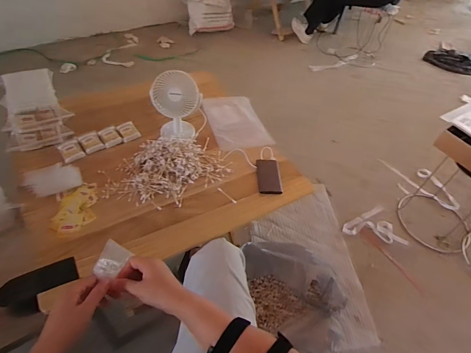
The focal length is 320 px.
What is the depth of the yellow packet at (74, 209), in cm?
89.0
